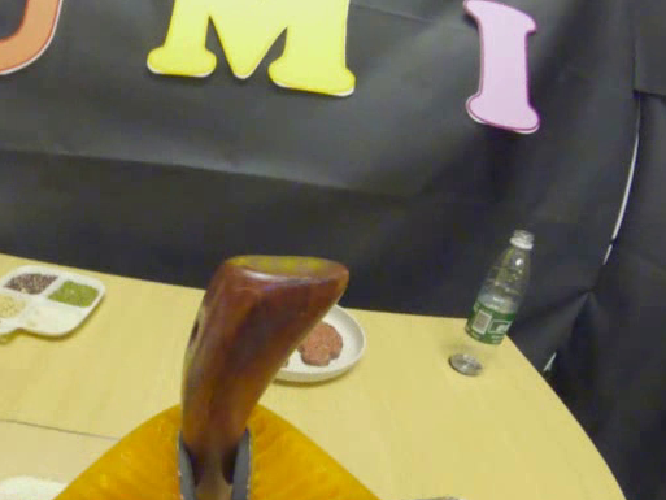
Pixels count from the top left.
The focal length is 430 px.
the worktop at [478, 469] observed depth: 36.8 centimeters
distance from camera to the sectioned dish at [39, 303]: 43.0 centimeters
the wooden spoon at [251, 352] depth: 9.0 centimeters
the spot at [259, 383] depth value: 9.7 centimeters
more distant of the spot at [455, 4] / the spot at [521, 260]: The spot at [455, 4]
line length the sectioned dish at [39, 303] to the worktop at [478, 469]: 57.3 centimeters
